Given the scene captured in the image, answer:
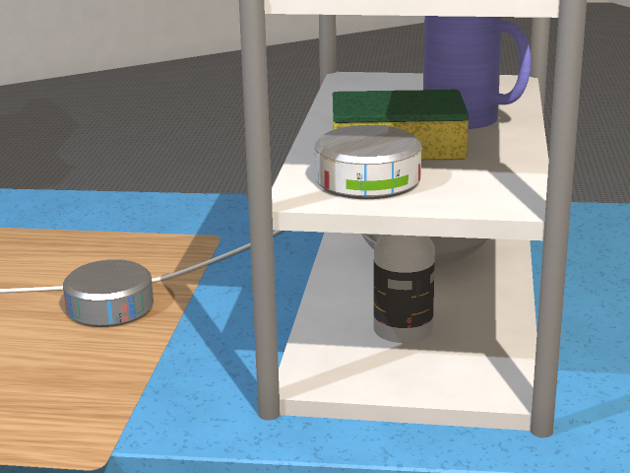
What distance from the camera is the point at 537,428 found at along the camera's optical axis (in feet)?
2.924

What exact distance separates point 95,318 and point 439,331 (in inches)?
12.71

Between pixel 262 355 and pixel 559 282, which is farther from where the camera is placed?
pixel 262 355

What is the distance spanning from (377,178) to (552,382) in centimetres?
20.8

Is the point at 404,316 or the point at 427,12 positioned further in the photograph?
the point at 404,316

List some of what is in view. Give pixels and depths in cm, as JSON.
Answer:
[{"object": "mug", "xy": [472, 62], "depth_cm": 100.1}]

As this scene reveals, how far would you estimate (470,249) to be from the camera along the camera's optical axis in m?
1.116

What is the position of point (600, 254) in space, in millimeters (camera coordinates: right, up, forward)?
(304, -19, 1202)

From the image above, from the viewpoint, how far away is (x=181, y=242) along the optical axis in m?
1.250

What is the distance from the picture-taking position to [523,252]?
3.854 ft

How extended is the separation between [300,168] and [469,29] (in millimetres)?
198

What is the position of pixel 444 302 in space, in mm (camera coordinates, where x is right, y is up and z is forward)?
(123, -62, 1077)

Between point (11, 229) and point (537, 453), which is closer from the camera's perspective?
point (537, 453)

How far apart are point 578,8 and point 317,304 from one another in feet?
1.398

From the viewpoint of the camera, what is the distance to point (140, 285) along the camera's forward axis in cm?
107.9

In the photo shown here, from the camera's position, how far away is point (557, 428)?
905 millimetres

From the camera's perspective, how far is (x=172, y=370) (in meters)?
1.000

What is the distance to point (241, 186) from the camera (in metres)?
3.218
